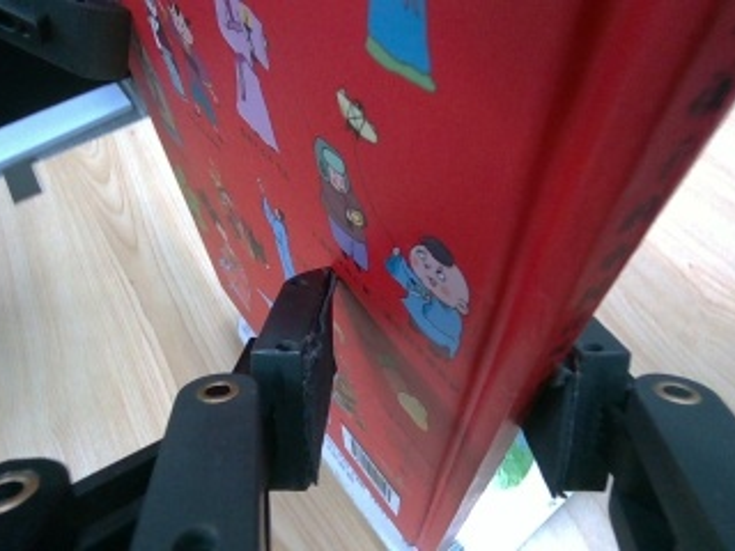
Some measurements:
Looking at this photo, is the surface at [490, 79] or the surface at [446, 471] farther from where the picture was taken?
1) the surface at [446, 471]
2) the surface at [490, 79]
1
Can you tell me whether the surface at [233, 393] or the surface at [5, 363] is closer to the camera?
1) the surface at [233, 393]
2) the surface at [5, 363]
1
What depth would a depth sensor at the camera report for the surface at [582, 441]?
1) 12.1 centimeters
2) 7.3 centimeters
2
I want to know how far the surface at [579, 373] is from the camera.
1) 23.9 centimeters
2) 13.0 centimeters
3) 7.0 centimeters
3
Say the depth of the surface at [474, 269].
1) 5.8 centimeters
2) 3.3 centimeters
1
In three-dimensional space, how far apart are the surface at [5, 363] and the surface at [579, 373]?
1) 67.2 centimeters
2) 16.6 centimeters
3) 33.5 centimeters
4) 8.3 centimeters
3
